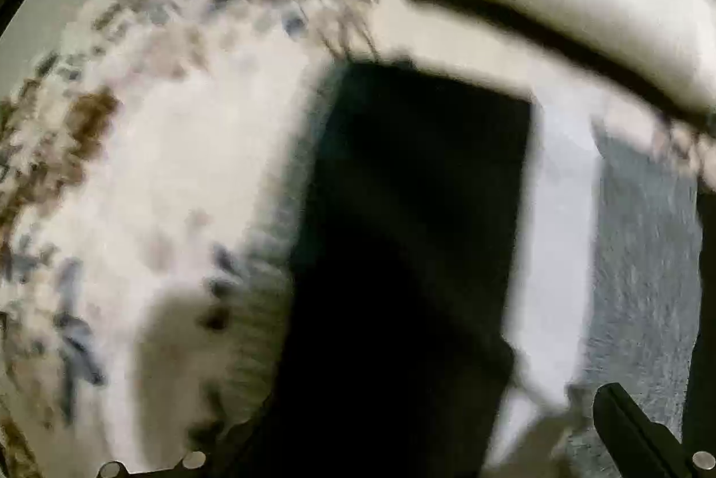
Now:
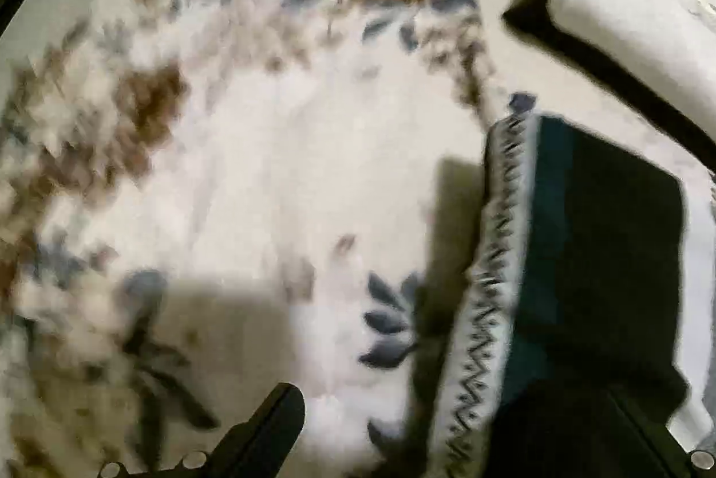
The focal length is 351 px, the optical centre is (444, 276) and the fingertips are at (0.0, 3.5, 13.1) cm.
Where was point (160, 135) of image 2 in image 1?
[93, 149]
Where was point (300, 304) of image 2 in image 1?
[161, 275]
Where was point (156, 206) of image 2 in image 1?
[83, 208]
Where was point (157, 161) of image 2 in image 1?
[89, 171]
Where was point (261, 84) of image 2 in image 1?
[167, 92]
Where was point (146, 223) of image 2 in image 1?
[75, 223]
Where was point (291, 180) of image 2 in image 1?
[173, 172]
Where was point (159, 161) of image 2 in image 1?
[91, 170]
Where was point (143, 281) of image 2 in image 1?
[69, 269]
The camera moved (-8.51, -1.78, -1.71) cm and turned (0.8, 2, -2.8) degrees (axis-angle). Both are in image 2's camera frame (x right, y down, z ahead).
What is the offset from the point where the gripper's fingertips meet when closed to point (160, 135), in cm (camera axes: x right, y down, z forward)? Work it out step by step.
Match in image 1: (93, 149)
Lens distortion: too large to triangulate
Estimated depth ≈ 15.9 cm
Right of the camera ≈ -18.7 cm
Down from the camera ≈ -9.3 cm
Offset = (right, down, depth) - fingertips = (-18.7, -9.3, 15.9) - (0.0, 3.5, 13.1) = (-18.7, -12.8, 2.8) cm
Would the fingertips close on that exact spot? no
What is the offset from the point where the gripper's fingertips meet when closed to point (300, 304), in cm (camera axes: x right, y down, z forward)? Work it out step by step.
Match in image 1: (161, 275)
Lens distortion: too large to triangulate
Estimated depth ≈ 15.4 cm
Right of the camera ≈ -6.8 cm
Down from the camera ≈ 1.3 cm
Offset = (right, down, depth) - fingertips = (-6.8, 1.3, 15.4) - (0.0, 3.5, 13.1) = (-6.8, -2.2, 2.3) cm
Would the fingertips close on that exact spot? no
